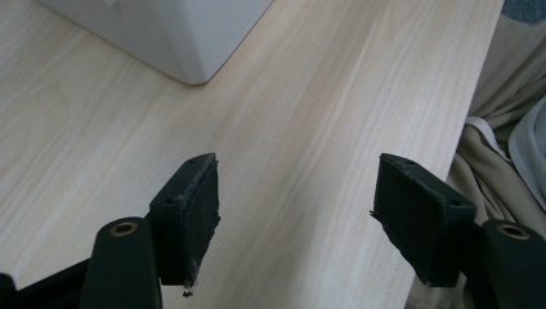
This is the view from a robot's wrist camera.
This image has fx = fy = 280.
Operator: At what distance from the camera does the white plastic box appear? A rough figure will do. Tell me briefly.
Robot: 0.14m from the camera.
